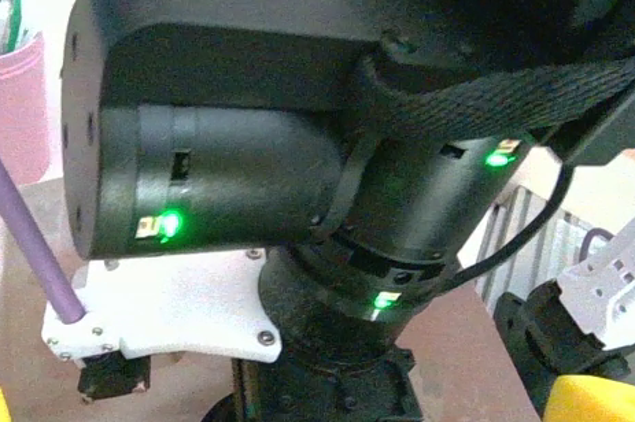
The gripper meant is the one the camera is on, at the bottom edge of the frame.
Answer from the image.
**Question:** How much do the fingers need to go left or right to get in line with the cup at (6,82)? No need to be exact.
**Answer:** Left by 0.21 meters

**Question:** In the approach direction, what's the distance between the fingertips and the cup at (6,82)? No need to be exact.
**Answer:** 0.36 meters

